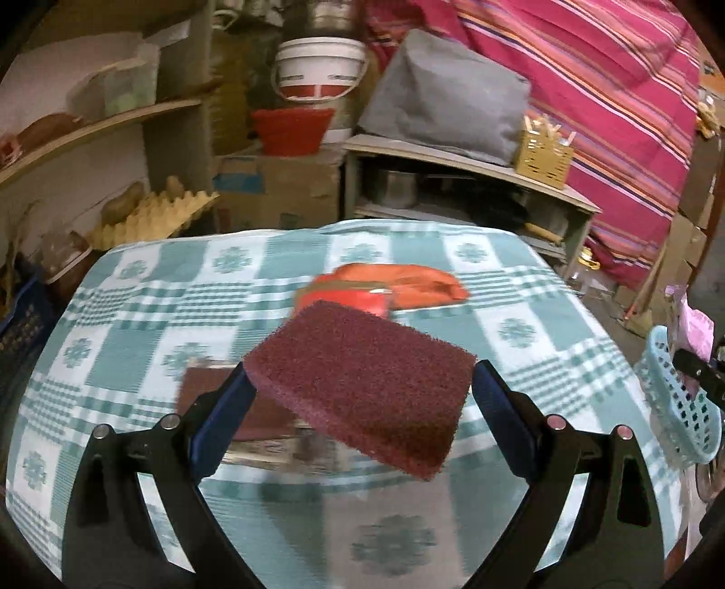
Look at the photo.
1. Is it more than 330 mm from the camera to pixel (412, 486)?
no
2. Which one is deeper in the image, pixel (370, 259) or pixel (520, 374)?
pixel (370, 259)
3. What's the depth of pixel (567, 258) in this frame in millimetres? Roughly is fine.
723
